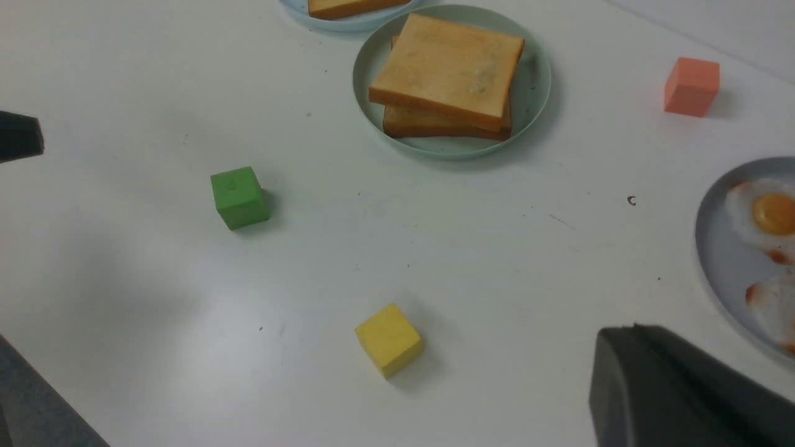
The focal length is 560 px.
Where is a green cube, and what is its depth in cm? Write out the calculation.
Pixel: (241, 205)
Endpoints: (231, 171), (247, 225)
Span in the image = sqrt((247 - 231)**2 + (225 - 171)**2) = 56 px
Actual span ~ 4.7 cm
Depth = focal length * actual span / span in the image = 560 * 4.7 / 56 = 47.0 cm
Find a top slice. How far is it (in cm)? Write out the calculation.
Pixel: (445, 75)
Endpoints: (390, 56), (510, 85)
Span in the image = sqrt((510 - 390)**2 + (85 - 56)**2) = 123 px
Actual span ~ 11.0 cm
Depth = focal length * actual span / span in the image = 560 * 11.0 / 123 = 50.1 cm
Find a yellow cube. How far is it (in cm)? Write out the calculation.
Pixel: (390, 340)
Endpoints: (373, 316), (407, 364)
Span in the image = sqrt((407 - 373)**2 + (364 - 316)**2) = 59 px
Actual span ~ 4.4 cm
Depth = focal length * actual span / span in the image = 560 * 4.4 / 59 = 41.8 cm
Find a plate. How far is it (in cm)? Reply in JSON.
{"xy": [445, 148], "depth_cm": 51.2}
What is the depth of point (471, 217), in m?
0.481
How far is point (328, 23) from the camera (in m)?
0.581
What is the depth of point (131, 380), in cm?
42.5
